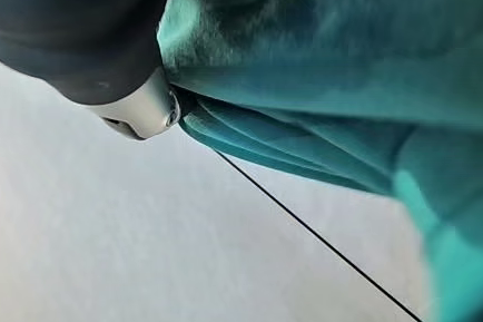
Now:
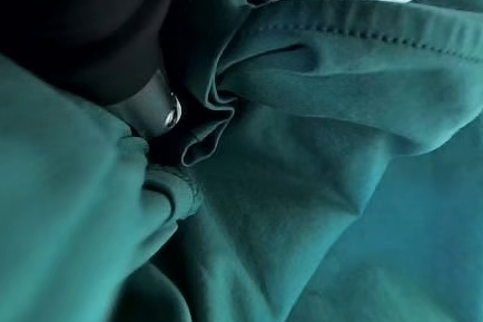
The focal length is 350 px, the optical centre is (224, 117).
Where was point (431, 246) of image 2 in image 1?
out of view
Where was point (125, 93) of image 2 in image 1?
on the gripper
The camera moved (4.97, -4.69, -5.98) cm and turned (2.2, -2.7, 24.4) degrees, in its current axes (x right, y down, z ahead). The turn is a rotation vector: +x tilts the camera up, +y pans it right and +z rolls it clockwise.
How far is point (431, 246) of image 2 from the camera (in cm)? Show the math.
Same point in image 1: out of view, so can't triangulate
Estimated depth ≈ 14.2 cm
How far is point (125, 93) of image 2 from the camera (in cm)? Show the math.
Same point in image 1: it moves with the camera, so can't triangulate
Estimated depth ≈ 7.5 cm
